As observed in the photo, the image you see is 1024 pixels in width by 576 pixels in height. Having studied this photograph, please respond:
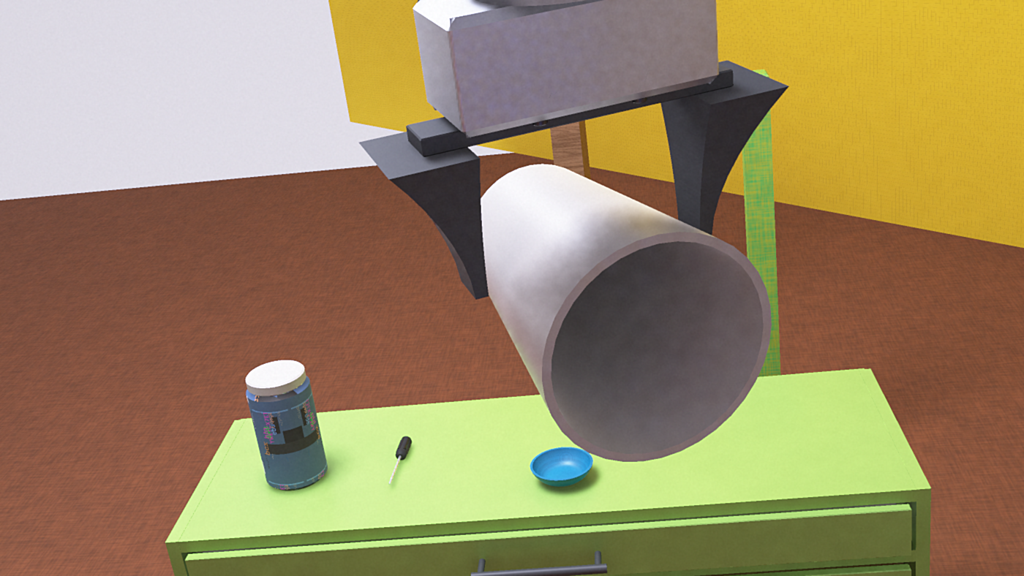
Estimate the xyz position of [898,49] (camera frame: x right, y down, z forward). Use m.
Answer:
(1.028, -0.635, 3.076)

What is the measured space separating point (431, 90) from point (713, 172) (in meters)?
0.099

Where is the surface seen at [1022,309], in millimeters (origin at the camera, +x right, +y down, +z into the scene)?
(1178, 50, 2672)

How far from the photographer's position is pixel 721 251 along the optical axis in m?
0.356

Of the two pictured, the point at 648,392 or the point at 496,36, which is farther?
the point at 648,392

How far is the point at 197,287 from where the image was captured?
11.427 ft

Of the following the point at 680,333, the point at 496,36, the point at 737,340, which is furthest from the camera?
the point at 680,333

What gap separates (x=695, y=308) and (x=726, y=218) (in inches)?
123.44

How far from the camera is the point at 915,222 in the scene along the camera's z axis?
3217 mm

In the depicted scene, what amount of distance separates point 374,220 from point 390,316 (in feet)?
2.792

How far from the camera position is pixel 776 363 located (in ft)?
6.690

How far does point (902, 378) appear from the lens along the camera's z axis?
2442 mm

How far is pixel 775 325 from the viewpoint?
6.599 ft

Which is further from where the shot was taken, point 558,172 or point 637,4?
point 558,172

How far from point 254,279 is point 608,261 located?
3.251 meters

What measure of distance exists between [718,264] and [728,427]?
3.801ft

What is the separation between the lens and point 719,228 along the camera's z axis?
340.6 cm

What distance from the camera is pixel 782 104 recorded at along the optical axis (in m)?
3.420

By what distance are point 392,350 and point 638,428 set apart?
2.532 metres

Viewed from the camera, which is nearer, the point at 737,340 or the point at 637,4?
the point at 637,4

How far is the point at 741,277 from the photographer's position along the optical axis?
0.365 meters

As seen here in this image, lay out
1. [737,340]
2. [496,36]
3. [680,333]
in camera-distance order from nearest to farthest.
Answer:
[496,36] → [737,340] → [680,333]

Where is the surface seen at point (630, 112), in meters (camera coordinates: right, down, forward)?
(0.399, -0.591, 3.905)
